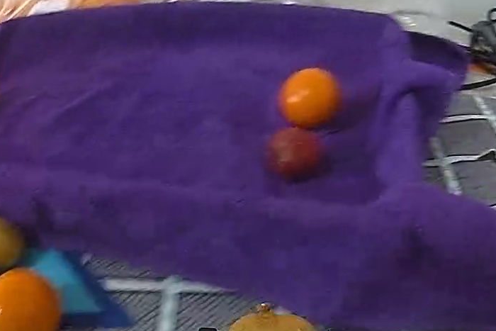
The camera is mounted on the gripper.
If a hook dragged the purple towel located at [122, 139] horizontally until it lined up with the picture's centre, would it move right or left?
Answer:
Right
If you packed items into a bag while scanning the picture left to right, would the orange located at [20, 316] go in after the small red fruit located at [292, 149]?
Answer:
No
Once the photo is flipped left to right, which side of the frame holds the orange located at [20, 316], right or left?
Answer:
Right
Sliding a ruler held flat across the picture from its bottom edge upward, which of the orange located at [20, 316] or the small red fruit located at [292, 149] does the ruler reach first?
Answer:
The orange
